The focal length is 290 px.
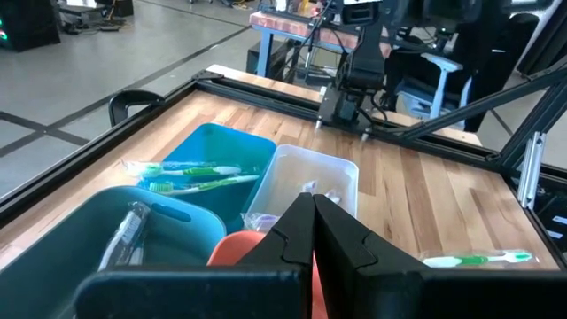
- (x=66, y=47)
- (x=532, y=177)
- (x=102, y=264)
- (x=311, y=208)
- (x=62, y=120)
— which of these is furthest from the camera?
(x=66, y=47)

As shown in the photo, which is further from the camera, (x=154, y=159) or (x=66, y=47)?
(x=66, y=47)

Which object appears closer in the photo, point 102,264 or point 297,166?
point 102,264

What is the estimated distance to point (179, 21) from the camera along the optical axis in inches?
169.13

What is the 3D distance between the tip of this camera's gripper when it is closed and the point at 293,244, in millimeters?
43

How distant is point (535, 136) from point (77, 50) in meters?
3.639

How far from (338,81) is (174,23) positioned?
4.401 metres

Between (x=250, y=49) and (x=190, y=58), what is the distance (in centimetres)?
138.6

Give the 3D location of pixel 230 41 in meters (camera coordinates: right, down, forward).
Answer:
(-0.750, -1.661, 3.944)

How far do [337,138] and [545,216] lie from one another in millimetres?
510

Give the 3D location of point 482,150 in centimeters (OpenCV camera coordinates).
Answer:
(45.6, -2.7, 65.8)

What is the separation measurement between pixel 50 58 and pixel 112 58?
496 mm

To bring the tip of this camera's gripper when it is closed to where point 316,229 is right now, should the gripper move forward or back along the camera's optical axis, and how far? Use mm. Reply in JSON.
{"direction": "back", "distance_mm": 22}

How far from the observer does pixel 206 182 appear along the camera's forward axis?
395 mm

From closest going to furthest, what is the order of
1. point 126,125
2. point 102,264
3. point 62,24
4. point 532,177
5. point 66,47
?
point 102,264
point 126,125
point 532,177
point 66,47
point 62,24

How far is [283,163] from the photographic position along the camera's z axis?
45.3 centimetres

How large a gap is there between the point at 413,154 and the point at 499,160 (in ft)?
0.609

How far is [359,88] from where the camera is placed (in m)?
0.612

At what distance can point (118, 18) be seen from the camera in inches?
150.75

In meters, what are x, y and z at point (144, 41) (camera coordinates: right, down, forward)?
(-1.674, -1.437, 3.395)

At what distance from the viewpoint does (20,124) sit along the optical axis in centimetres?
180.0

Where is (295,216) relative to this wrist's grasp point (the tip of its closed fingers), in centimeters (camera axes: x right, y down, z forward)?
(-0.7, -0.3, -2.5)

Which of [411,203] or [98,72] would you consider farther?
[98,72]

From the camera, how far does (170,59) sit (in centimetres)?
308.2

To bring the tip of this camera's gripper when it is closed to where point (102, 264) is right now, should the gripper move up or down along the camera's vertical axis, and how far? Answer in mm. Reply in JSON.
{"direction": "down", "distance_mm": 78}

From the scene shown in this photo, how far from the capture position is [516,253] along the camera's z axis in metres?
0.422

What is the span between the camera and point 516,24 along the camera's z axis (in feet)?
5.342
